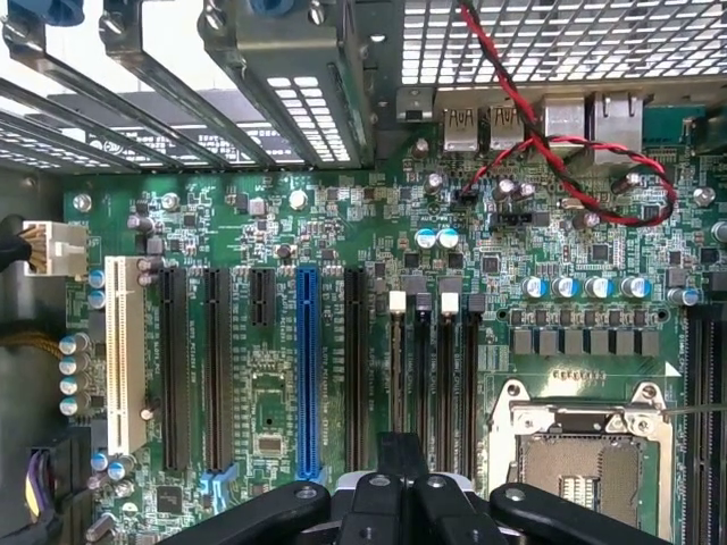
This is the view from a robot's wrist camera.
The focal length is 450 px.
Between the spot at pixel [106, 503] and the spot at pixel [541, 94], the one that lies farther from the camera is the spot at pixel [106, 503].
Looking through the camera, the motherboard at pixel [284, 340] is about 0.200 meters away.
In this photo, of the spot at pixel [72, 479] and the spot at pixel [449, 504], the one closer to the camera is the spot at pixel [449, 504].
